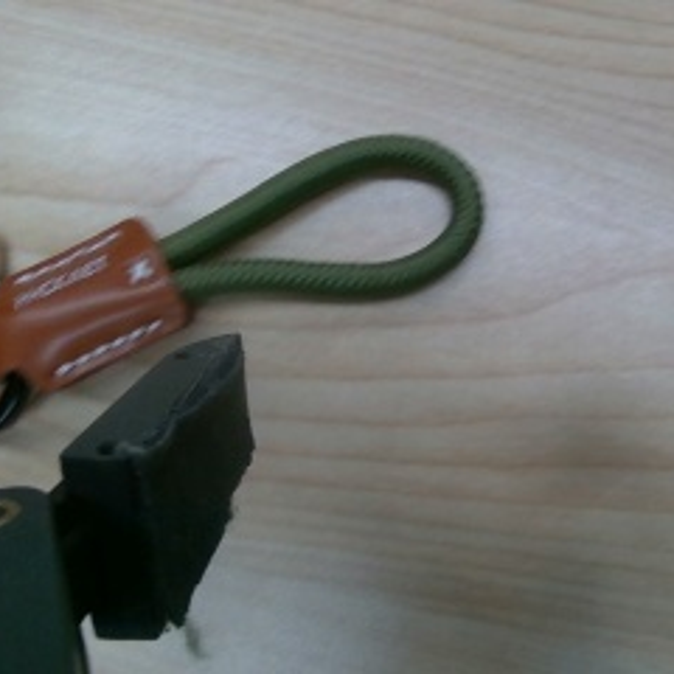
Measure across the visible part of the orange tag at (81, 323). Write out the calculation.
True size ≈ 2.4 cm
Edge pixels: (49, 259), (103, 367)
Apparent size = sqrt((103 - 49)^2 + (367 - 259)^2) = 121 px
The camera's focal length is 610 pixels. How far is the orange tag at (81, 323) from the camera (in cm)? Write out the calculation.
Distance from the camera = focal length * true size / apparent size = 610 * 2.4 / 121 = 12.1 cm
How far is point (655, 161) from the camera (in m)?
0.128
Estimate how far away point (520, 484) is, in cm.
12.8
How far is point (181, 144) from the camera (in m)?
0.132
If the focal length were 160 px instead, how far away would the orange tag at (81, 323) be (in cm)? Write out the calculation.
Distance from the camera = focal length * true size / apparent size = 160 * 2.4 / 121 = 3.2 cm
